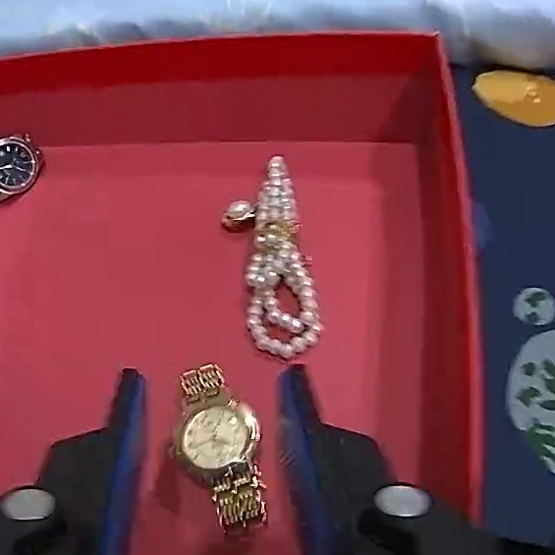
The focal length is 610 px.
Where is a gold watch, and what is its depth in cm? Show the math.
Pixel: (216, 436)
Endpoints: (187, 471), (257, 424)
Apparent size = sqrt((257 - 187)**2 + (471 - 424)**2) = 84 px
True size ~ 2.2 cm
Depth = focal length * true size / apparent size = 610 * 2.2 / 84 = 16.0 cm
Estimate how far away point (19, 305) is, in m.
0.211
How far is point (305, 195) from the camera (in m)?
0.217
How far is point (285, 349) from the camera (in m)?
0.176
